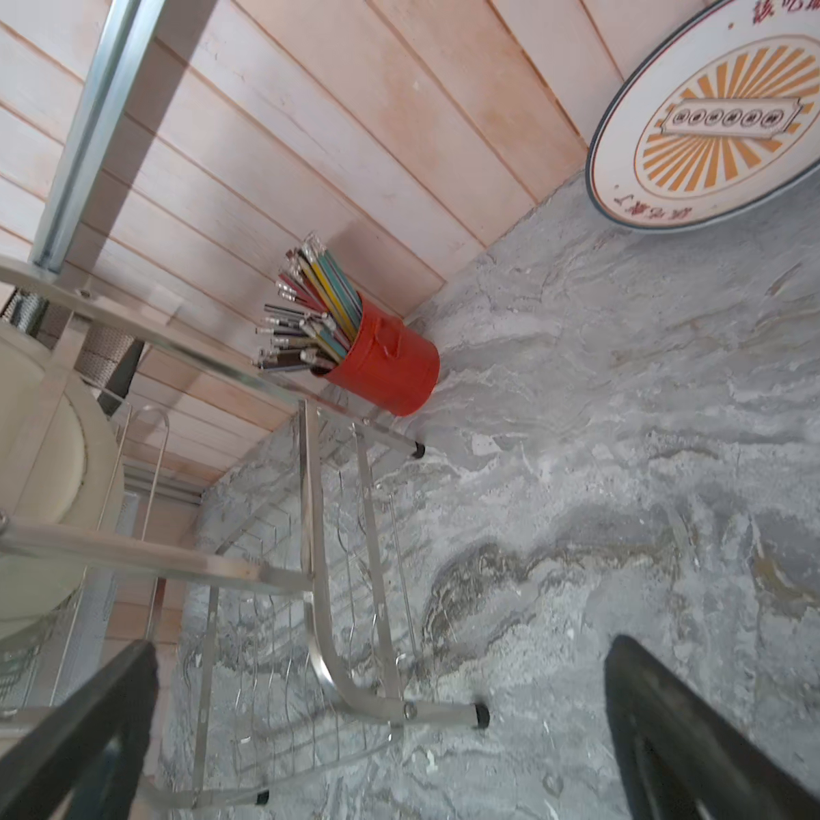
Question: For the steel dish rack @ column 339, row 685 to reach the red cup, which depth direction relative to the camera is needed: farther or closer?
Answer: farther

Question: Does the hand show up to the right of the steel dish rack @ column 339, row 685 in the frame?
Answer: yes

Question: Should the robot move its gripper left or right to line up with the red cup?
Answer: right

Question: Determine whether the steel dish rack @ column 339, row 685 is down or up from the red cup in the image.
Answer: down

